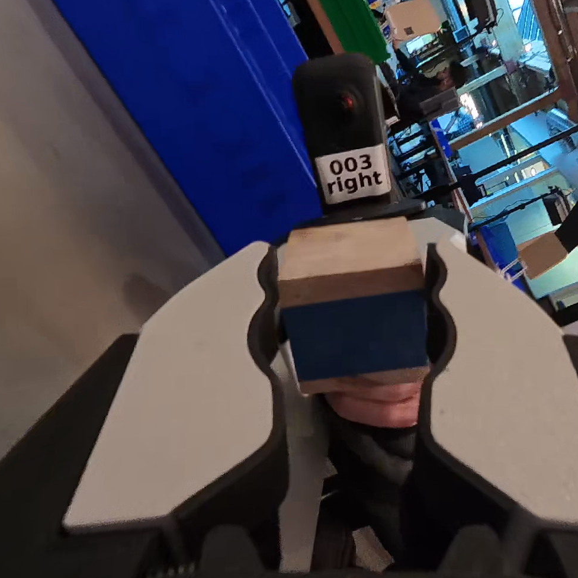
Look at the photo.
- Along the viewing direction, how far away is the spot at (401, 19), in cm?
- 231.5 centimeters.
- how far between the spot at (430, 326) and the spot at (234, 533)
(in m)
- 0.058 meters.
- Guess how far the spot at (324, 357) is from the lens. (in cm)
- 13.6 centimeters.
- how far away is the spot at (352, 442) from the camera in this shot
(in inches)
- 15.5 inches.
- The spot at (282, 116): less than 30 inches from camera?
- Yes.
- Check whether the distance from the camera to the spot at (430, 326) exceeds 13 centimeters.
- No.
